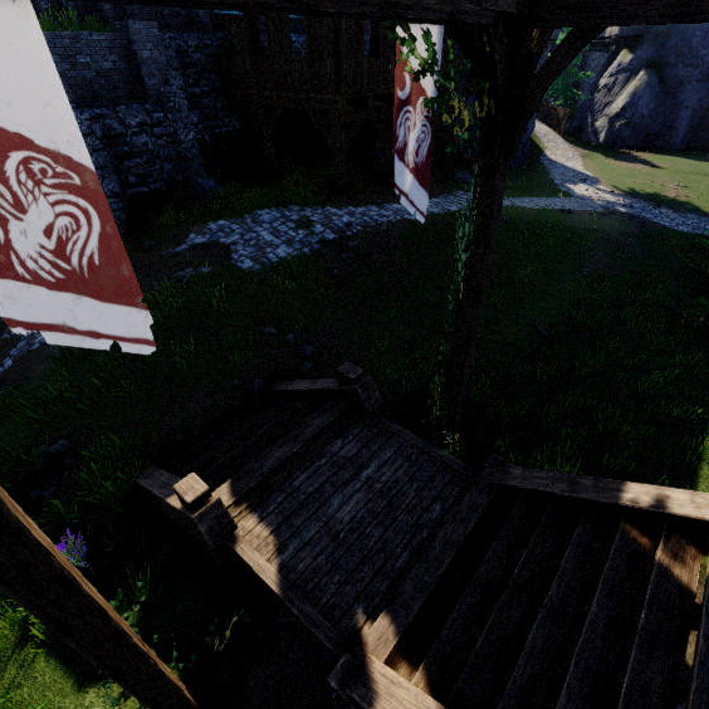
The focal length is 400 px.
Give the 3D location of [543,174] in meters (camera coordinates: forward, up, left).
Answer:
(30.02, 13.48, -14.24)

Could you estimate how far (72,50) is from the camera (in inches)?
499

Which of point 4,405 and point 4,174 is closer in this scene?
point 4,174

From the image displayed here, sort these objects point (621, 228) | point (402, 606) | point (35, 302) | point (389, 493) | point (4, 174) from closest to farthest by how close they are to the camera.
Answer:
point (4, 174), point (35, 302), point (402, 606), point (389, 493), point (621, 228)

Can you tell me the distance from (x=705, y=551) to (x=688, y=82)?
47.0 m

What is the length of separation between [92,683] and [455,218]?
15.7m

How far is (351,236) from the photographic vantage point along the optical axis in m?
12.5

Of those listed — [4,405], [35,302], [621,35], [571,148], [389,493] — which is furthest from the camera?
[621,35]

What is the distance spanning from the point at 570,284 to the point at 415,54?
14056 millimetres

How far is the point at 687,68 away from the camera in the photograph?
34.2m

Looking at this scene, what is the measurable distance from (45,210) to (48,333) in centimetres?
73

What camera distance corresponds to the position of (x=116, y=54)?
13499mm

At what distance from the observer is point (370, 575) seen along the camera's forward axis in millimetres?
4707

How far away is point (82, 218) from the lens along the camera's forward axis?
2.42 meters

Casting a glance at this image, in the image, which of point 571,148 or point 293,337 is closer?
point 293,337

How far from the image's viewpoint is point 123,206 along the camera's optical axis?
1396 cm

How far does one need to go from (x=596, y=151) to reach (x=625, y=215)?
18.5m

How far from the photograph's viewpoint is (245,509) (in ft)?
17.9

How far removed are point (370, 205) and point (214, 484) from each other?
38.0ft

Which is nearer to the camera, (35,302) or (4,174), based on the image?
(4,174)

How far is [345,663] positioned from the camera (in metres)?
3.89

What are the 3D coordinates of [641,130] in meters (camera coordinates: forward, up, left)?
(35.75, 20.09, -25.84)

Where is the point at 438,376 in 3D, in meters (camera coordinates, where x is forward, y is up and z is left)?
(6.72, -0.38, -1.42)
